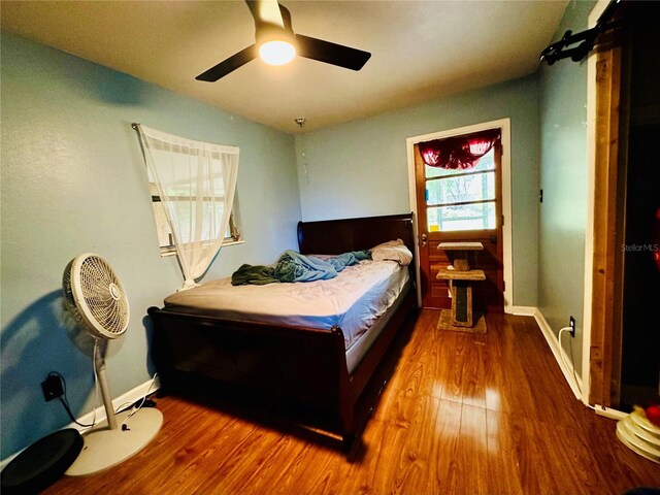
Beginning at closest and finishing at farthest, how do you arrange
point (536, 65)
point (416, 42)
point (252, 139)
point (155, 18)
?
point (155, 18)
point (416, 42)
point (536, 65)
point (252, 139)

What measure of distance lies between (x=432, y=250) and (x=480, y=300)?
78 centimetres

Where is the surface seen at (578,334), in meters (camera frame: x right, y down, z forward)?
(1.53, 0.54, 1.65)

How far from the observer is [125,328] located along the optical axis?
61.1 inches

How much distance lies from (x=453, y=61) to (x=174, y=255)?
2.88 meters

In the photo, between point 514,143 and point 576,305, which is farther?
point 514,143

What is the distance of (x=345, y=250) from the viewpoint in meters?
3.58

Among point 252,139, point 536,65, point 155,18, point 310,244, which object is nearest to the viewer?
point 155,18

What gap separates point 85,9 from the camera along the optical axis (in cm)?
144

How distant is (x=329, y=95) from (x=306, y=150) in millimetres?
1192

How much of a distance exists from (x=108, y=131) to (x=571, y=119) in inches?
122

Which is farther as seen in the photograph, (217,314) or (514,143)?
(514,143)

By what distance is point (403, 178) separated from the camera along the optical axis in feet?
10.8

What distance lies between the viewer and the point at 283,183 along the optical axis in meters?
3.62

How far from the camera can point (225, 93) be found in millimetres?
2465

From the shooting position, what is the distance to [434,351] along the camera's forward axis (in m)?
2.31

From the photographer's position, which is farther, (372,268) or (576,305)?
(372,268)

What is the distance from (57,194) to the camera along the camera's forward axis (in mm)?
1681

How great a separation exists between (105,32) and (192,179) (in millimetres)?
1077

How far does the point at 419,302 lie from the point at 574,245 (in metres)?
1.89

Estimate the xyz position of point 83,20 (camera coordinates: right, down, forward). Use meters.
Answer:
(-1.39, -1.28, 1.50)

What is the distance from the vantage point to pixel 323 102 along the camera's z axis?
2.84m

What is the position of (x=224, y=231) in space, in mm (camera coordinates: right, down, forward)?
(-1050, -159, 2650)
